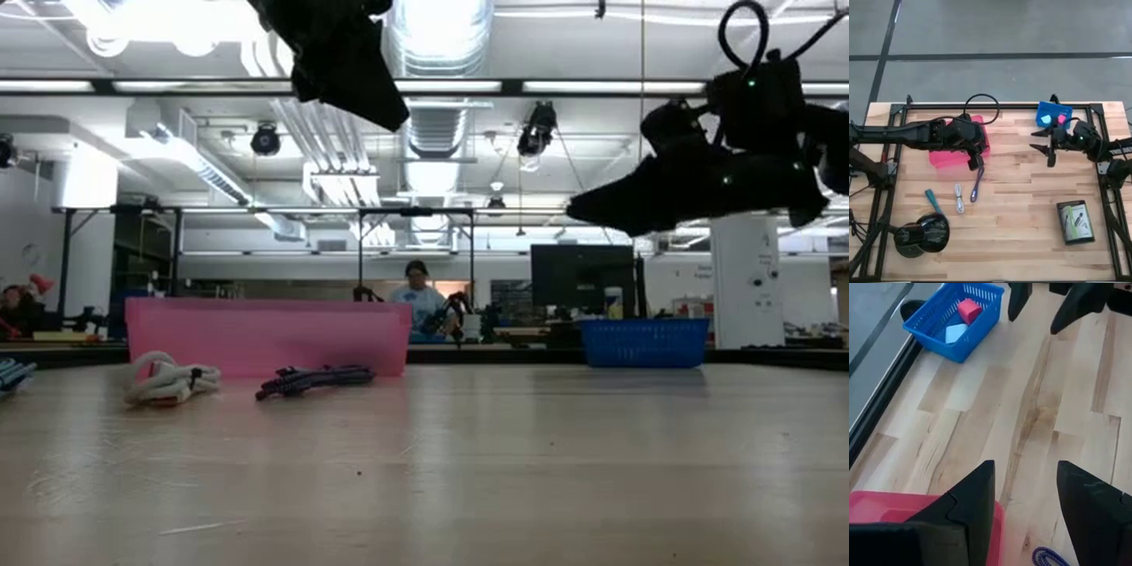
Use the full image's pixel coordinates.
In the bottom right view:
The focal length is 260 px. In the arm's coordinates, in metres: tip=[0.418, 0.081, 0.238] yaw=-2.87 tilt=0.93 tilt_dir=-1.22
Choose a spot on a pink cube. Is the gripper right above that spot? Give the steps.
Pink cube: pixel (968, 311)
Going straight down, the gripper lands at: (1033, 547)
Error right in the image ≈ -0.086 m
Error up in the image ≈ 0.360 m
Image right, in the arm's axes = (cos(yaw), sin(yaw)) = (cos(-2.87), sin(-2.87)) = (-0.963, -0.268)
Image up, in the arm's axes = (-sin(yaw), cos(yaw)) = (0.268, -0.963)
Move = error right × image right + error up × image up = -0.086 × (-0.963, -0.268) + 0.360 × (0.268, -0.963) = (0.179, -0.324) m
Target = tip + move = (0.418, 0.081) + (0.179, -0.324) = (0.597, -0.243) m
Distance to move = √(0.179² + (-0.324)²) = 0.370 m
Lined up (within 0.02 m)? 0.370 ≥ 0.02, so no
